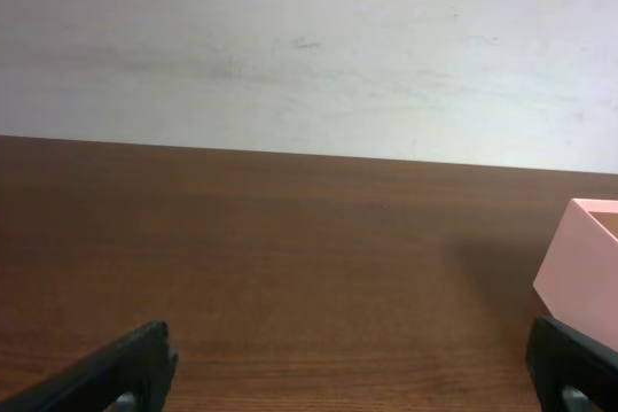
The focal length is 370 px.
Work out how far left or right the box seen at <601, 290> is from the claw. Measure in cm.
Measured sideways from the fingers, the position of the box seen at <601, 290> is 19.4cm to the right.
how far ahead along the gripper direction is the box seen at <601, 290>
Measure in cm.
Looking down the gripper's axis, the fingertips are behind the box seen at <601, 290> by 16.0cm.
